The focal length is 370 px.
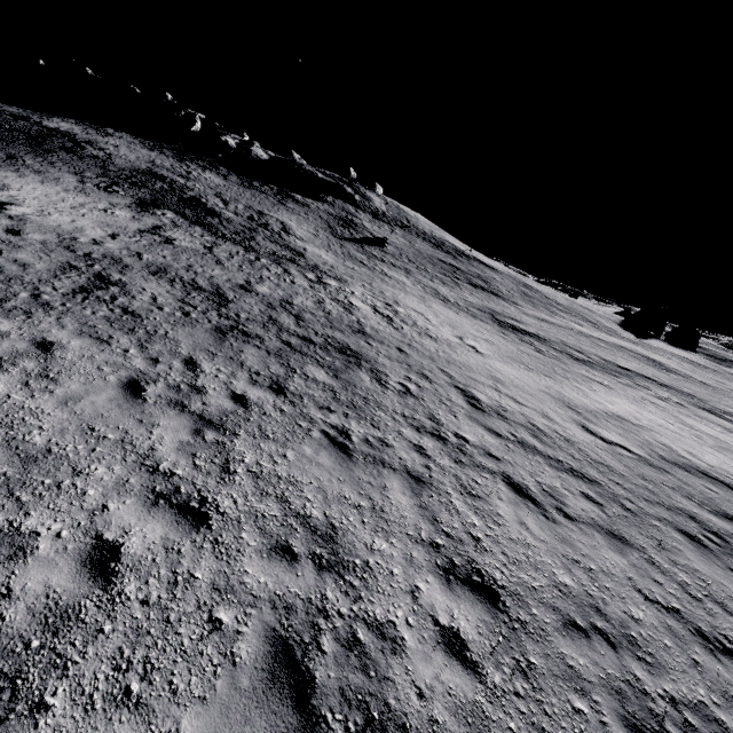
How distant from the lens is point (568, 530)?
704cm

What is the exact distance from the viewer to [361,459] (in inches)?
281

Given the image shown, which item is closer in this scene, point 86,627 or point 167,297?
point 86,627

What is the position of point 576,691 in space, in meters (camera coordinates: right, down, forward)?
(2.45, 3.79, 4.27)

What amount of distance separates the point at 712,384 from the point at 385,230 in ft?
139

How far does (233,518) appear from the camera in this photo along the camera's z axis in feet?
16.4

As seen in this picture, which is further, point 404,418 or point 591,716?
point 404,418

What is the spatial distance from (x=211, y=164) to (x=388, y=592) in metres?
56.9

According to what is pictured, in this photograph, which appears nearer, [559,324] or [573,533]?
[573,533]

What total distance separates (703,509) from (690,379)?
112 ft

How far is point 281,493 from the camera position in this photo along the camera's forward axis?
5.69 meters

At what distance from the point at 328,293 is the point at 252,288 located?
440cm

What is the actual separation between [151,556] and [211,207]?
3219 centimetres

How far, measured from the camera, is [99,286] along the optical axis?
1141 centimetres

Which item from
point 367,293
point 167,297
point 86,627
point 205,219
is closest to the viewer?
point 86,627

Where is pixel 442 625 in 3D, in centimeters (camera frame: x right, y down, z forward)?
(93, 317, 448)

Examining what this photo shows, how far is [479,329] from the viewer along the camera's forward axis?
80.6 feet

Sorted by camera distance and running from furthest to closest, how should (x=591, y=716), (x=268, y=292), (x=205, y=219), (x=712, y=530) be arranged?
1. (x=205, y=219)
2. (x=268, y=292)
3. (x=712, y=530)
4. (x=591, y=716)

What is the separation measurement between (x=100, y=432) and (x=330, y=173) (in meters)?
73.0

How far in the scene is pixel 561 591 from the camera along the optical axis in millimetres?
5551

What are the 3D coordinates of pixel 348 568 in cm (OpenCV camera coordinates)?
(-23, 265, 481)

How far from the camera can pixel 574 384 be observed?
1880cm

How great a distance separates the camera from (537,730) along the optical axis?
12.4 ft
